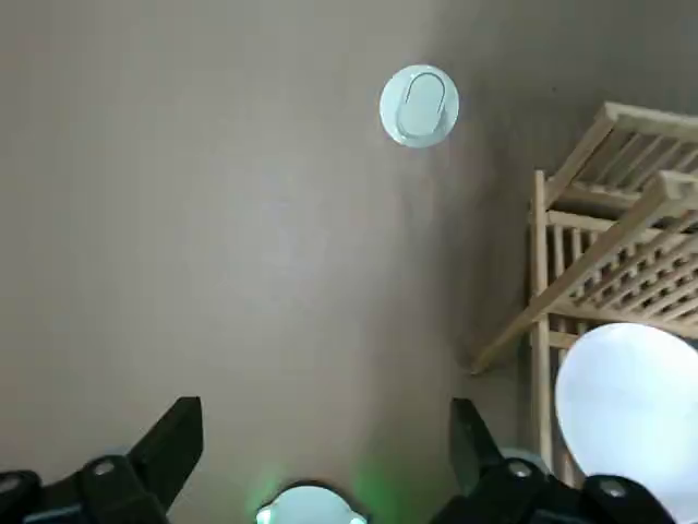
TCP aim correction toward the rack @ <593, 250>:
21.3 cm to the right, 3.9 cm up.
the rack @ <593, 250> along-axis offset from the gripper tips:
21.5 cm.
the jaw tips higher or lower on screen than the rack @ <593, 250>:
Lower.
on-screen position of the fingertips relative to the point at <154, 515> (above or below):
Above.
